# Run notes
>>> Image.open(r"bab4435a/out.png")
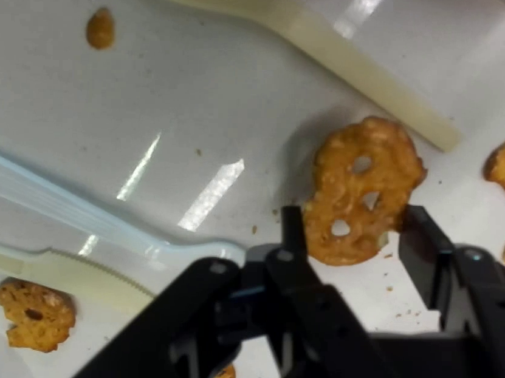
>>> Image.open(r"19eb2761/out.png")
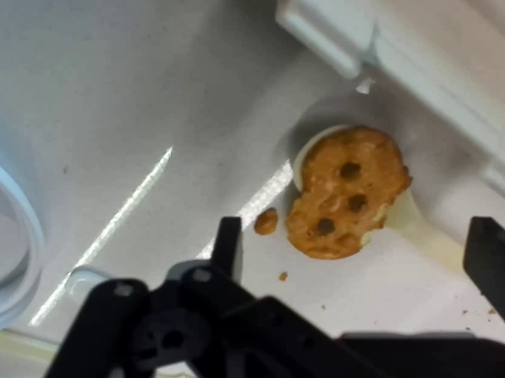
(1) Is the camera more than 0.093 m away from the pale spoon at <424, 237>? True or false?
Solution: true
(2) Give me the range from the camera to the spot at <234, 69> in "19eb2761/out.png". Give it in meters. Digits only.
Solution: 0.159
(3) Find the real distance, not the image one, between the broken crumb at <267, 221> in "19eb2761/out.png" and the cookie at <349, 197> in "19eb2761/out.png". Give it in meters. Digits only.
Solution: 0.036
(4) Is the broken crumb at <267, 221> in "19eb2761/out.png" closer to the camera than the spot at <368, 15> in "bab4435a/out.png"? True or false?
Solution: false
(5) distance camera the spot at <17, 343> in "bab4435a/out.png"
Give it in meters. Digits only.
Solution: 0.212
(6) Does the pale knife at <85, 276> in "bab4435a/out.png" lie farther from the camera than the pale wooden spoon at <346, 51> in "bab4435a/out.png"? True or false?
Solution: true
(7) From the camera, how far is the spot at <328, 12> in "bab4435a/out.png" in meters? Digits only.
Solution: 0.152
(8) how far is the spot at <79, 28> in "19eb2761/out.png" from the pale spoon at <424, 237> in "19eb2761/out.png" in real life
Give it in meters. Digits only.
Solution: 0.157
